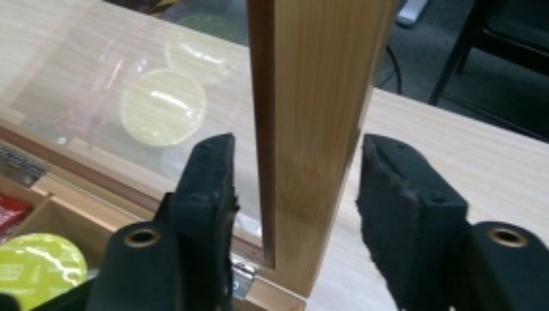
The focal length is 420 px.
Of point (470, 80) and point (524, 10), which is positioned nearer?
point (524, 10)

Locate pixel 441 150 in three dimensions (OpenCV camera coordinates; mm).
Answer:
(144, -4, 368)

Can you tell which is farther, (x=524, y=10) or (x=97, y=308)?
(x=524, y=10)

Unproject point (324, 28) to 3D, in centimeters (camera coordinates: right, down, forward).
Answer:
(0.8, -1.9, 6.4)

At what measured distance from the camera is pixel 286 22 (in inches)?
2.51

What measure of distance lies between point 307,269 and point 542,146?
12.04 inches

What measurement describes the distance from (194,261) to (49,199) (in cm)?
19.0

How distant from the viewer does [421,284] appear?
79 millimetres

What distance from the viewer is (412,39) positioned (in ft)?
5.044

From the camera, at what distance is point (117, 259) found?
0.063 meters

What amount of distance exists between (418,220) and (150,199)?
0.181 m

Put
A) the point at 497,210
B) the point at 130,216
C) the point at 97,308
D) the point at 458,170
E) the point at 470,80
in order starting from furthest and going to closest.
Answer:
the point at 470,80, the point at 458,170, the point at 497,210, the point at 130,216, the point at 97,308

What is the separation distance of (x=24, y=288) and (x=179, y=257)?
6.74 inches

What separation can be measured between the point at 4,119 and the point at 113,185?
0.264ft

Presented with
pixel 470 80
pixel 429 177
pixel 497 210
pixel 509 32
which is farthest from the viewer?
pixel 470 80

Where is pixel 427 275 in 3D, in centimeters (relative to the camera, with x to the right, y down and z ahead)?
(2.8, 2.2, 7.8)

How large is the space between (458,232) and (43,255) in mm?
199

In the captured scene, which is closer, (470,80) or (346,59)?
(346,59)

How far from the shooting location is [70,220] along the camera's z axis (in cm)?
23.1

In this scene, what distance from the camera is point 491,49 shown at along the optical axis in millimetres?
922

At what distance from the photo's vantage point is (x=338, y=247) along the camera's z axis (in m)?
0.303

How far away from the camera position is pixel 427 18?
1.638 metres

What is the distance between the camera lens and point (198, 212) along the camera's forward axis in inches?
2.82
